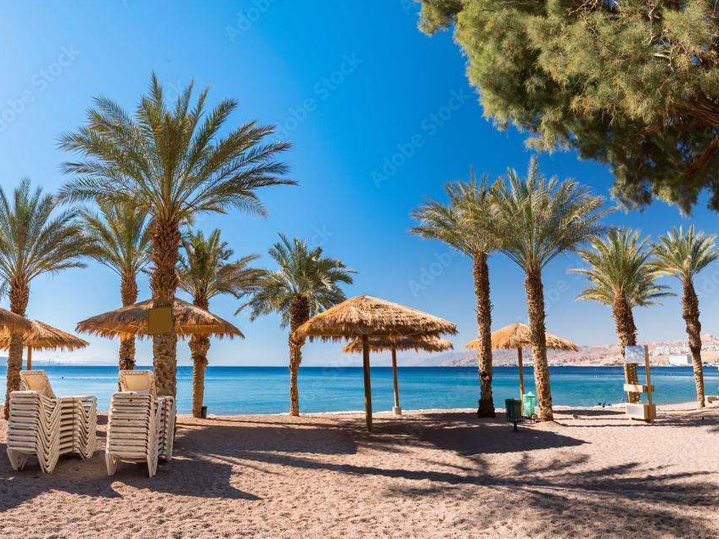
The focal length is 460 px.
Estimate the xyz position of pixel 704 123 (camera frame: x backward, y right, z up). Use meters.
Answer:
(-7.00, 5.22, 2.20)

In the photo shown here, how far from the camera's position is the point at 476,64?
748cm

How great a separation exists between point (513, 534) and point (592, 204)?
11.6 m

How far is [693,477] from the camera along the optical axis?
652 cm

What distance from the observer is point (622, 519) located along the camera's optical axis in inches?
193

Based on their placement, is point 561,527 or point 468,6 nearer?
point 561,527

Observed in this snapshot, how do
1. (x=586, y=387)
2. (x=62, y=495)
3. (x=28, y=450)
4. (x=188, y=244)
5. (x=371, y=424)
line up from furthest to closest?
1. (x=586, y=387)
2. (x=188, y=244)
3. (x=371, y=424)
4. (x=28, y=450)
5. (x=62, y=495)

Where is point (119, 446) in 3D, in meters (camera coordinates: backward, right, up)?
(-6.54, -3.38, -2.49)

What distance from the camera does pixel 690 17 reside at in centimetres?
477

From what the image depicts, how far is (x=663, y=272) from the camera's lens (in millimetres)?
20302

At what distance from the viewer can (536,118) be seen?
295 inches

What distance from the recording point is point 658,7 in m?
5.42

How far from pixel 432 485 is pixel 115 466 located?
180 inches

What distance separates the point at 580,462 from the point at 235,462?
230 inches

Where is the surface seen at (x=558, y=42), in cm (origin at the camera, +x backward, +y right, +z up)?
(-591, 253, 289)

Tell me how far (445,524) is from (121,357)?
43.6 feet

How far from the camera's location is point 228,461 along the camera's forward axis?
802cm

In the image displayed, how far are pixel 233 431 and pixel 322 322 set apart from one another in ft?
11.8

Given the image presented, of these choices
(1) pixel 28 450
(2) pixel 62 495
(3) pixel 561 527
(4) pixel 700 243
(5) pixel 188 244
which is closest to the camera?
(3) pixel 561 527

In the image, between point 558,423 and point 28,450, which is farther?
point 558,423

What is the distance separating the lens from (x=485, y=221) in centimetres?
1441

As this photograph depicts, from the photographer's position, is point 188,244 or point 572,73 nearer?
point 572,73

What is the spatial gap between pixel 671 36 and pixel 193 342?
15.3 m
